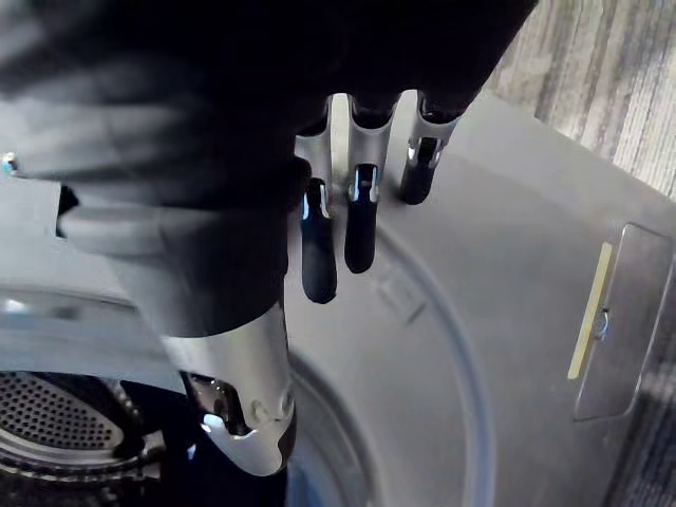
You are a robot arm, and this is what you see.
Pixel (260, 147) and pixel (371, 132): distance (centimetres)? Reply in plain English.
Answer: They're about 8.0 cm apart.
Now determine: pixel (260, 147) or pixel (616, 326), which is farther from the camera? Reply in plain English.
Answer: Pixel (616, 326) is the more distant one.
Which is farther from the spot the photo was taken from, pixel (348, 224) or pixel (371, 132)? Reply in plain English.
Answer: Pixel (348, 224) is the more distant one.
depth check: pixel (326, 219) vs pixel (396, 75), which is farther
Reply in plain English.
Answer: The more distant is pixel (326, 219).
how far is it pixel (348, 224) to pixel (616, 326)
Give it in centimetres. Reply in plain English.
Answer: Roughly 24.2 cm in a straight line.
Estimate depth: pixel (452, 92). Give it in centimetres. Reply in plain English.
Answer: It's about 7.5 cm away.
